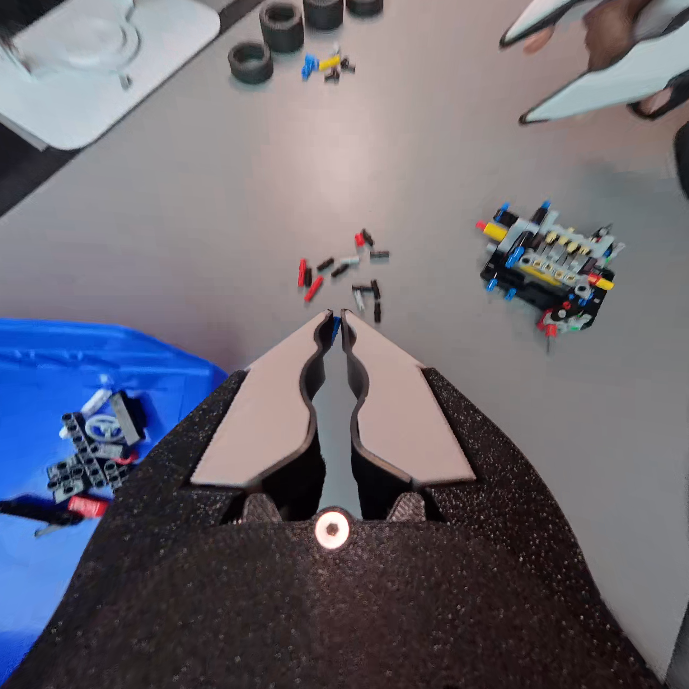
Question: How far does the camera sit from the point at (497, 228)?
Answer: 0.23 metres.

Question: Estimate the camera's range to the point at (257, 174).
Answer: 0.27 metres.

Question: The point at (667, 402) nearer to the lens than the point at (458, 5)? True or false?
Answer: True.

